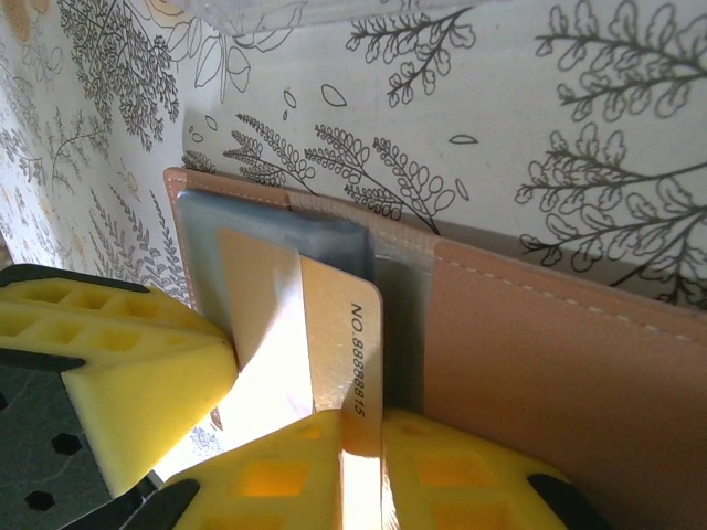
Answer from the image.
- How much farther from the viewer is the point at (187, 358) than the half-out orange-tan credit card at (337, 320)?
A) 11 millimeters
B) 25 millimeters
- B
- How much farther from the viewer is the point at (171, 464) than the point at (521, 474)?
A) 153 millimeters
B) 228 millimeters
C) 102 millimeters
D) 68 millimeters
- B
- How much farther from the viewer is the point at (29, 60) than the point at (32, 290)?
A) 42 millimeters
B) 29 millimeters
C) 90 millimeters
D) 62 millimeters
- C
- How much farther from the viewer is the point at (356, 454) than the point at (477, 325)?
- 23 millimeters
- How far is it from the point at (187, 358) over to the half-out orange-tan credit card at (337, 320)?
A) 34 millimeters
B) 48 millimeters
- B
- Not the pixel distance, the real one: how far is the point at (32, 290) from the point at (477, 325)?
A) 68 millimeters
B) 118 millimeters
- B
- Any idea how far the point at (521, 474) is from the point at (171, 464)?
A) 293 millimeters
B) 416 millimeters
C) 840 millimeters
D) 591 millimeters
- A
